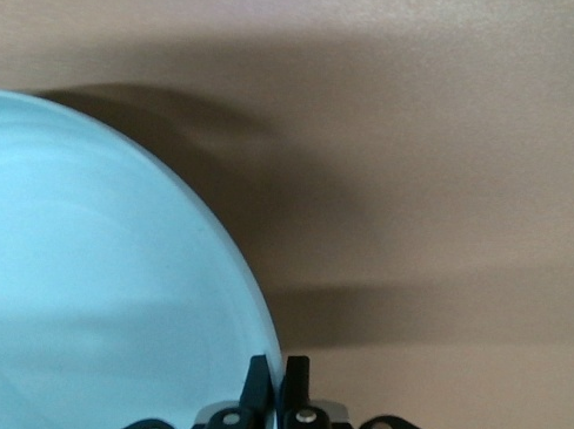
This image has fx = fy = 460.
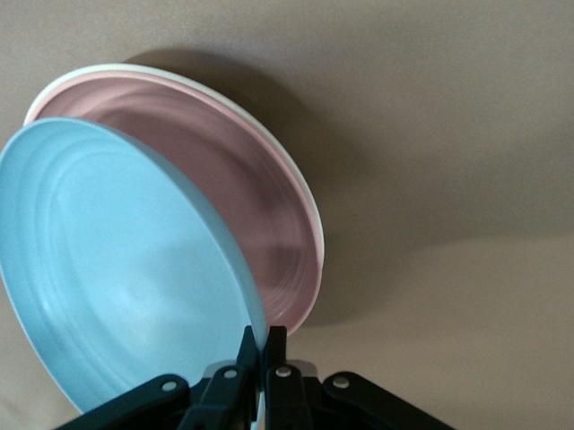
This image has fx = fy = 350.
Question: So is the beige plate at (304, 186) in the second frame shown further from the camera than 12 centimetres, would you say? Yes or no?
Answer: Yes

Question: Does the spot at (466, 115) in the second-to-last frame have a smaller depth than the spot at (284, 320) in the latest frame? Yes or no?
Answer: Yes

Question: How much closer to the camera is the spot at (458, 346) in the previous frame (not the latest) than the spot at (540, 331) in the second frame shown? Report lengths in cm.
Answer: 3.0 centimetres

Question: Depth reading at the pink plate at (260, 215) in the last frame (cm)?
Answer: 19.9 centimetres

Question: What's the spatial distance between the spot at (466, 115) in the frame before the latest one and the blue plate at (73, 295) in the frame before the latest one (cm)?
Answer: 16.4 centimetres

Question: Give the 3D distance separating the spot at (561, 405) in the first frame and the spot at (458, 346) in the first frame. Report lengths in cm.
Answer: 5.6 centimetres

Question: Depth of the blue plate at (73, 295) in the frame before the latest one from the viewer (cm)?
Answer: 18.5 centimetres

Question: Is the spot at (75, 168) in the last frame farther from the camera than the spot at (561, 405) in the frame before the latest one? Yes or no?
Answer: No

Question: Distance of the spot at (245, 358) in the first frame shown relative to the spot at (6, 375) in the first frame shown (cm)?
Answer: 10.5 centimetres

